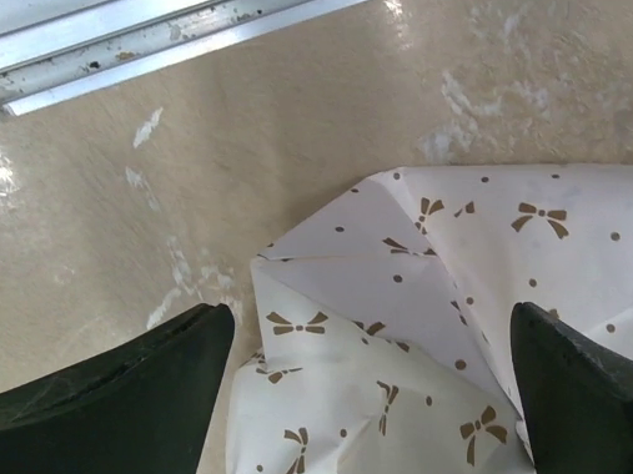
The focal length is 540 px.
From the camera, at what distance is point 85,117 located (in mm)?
180

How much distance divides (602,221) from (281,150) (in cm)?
10.8

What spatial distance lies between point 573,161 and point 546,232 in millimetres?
62

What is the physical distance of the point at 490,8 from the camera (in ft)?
0.598

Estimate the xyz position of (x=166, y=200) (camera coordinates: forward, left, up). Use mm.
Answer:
(190, 49, 12)

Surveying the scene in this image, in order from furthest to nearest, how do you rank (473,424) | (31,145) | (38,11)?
(38,11) > (31,145) > (473,424)

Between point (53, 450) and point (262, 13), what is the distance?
161 millimetres

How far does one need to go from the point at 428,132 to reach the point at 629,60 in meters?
0.086

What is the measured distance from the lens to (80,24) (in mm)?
193

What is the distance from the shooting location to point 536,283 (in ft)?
0.507

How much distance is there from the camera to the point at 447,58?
18.6 centimetres

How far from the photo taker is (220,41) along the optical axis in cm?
18.3

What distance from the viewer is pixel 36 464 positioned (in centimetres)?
7.5

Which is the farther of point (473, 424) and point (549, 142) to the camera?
point (549, 142)

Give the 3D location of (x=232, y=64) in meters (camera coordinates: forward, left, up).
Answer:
(0.180, 0.027, 0.056)

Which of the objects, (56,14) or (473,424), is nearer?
(473,424)

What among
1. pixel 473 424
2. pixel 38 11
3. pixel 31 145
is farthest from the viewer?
pixel 38 11

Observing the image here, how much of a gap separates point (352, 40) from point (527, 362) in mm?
118

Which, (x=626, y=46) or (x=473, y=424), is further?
(x=626, y=46)

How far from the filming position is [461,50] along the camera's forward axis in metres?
0.186

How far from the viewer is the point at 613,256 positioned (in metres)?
0.149

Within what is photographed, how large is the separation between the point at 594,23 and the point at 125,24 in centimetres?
16.9

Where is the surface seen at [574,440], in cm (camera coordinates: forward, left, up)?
(9.4, -4.8, -3.8)
